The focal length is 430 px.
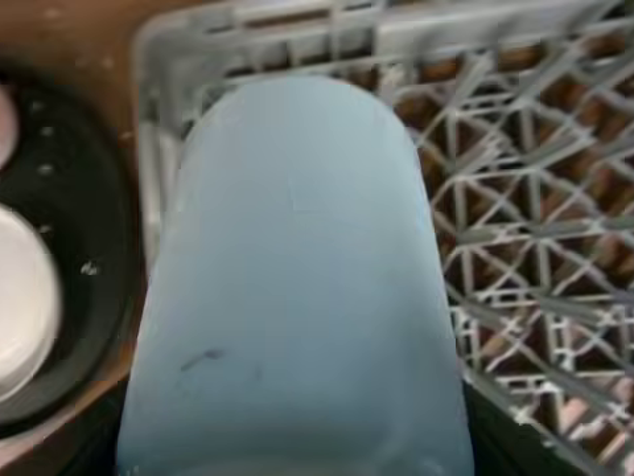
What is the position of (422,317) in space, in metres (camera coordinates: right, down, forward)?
(0.019, 0.015, 0.080)

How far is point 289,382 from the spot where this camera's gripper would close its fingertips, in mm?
35

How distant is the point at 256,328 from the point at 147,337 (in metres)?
0.03

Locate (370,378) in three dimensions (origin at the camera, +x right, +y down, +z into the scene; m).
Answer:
(0.008, 0.021, 0.066)

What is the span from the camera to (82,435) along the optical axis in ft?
0.24

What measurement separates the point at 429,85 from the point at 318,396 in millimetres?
347

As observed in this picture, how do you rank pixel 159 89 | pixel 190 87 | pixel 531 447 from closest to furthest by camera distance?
pixel 531 447
pixel 159 89
pixel 190 87

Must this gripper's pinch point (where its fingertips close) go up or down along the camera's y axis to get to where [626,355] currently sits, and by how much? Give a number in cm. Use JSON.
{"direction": "down", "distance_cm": 5.3}

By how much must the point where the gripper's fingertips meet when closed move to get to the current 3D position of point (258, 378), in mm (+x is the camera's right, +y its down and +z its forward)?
(-1, -14, -32)

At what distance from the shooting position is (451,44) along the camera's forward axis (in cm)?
32.8

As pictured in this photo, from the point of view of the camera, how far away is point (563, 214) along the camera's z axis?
0.35 m

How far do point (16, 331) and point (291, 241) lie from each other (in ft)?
1.36

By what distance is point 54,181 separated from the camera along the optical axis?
38.3 centimetres

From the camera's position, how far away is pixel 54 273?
37.6cm

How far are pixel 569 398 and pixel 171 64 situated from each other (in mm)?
389

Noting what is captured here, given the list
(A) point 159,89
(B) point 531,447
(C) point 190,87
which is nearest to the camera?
(B) point 531,447

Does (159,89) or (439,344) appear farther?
(159,89)

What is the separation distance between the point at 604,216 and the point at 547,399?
5.82 inches

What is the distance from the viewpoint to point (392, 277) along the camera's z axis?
0.08m

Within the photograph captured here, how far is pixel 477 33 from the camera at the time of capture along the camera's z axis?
1.045 ft

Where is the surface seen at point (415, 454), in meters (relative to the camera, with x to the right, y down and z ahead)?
(0.014, 0.031, 0.063)

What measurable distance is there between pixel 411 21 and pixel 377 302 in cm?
27.8

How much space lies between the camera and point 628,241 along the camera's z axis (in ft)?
1.13

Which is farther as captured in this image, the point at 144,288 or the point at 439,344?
the point at 144,288

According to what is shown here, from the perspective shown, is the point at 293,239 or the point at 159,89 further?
the point at 159,89

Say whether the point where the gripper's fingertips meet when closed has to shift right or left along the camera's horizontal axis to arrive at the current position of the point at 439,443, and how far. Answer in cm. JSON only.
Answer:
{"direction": "right", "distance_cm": 2.7}

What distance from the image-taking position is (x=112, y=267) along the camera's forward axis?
14.72 inches
